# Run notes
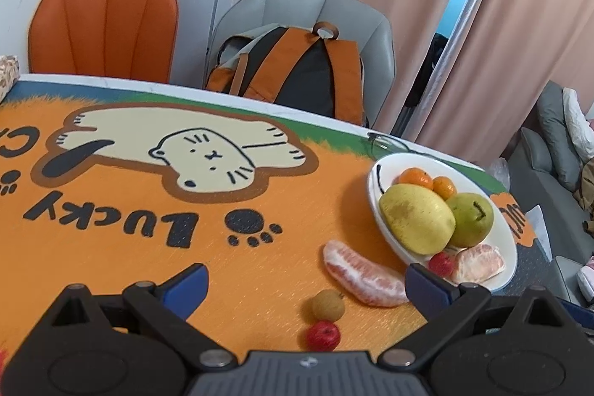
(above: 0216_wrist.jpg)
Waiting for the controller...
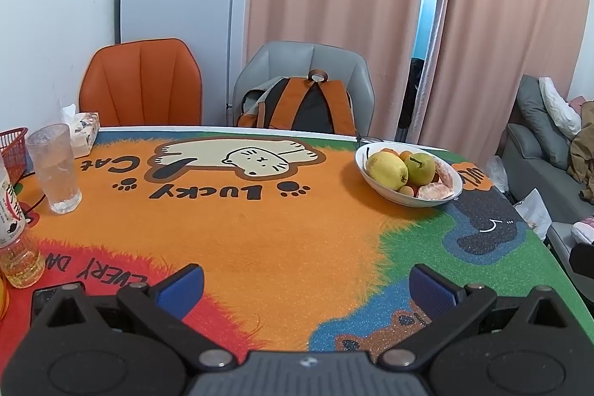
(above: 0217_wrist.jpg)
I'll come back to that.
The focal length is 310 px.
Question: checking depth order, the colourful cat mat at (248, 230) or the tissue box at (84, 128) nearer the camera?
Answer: the colourful cat mat

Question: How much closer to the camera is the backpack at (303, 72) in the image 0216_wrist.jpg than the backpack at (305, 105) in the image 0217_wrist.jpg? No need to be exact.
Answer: 27 cm

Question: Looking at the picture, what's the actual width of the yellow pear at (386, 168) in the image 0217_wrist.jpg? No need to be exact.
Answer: ~8 cm

